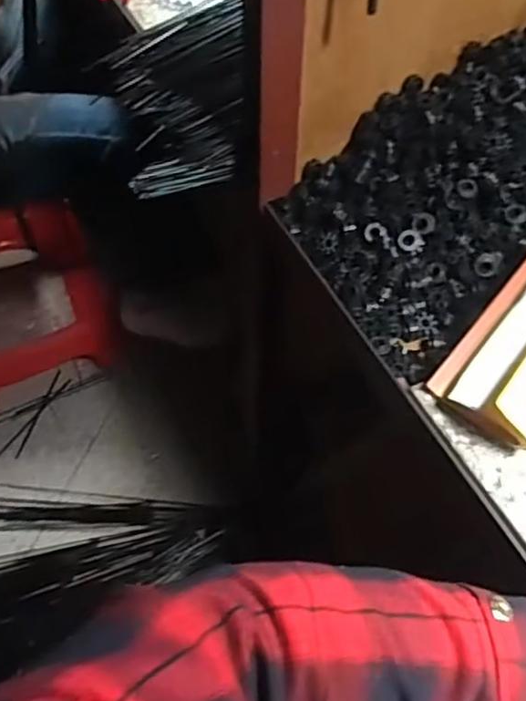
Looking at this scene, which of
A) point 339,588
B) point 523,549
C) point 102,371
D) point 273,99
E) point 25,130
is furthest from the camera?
point 102,371

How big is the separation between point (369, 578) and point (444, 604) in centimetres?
3.9

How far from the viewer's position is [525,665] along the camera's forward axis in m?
0.335

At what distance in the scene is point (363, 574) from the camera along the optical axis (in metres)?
0.339

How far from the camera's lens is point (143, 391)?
1.369 m

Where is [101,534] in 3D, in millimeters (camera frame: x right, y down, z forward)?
(-314, 355, 1241)

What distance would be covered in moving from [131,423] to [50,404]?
0.203 metres

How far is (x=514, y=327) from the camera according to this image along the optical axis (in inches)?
18.41

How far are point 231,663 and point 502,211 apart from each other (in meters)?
0.439

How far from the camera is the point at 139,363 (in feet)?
4.475

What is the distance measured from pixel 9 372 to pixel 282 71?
3.725 feet

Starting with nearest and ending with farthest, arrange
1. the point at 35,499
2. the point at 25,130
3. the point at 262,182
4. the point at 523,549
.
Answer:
the point at 523,549, the point at 262,182, the point at 25,130, the point at 35,499

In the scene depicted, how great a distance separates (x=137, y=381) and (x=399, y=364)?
3.107ft

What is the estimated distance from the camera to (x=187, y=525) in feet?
4.106

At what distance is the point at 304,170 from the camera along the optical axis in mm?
618

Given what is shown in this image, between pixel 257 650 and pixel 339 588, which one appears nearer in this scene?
pixel 257 650

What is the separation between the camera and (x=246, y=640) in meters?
0.283

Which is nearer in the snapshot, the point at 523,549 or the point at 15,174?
the point at 523,549

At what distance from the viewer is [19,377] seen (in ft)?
4.758

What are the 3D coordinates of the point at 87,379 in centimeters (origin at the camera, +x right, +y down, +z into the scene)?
(-41.4, 6.7, 149.2)

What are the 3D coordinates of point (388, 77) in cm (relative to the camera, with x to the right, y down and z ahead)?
(11.7, -25.5, 58.7)

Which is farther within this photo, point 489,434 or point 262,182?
point 262,182

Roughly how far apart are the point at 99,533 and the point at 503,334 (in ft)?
3.235
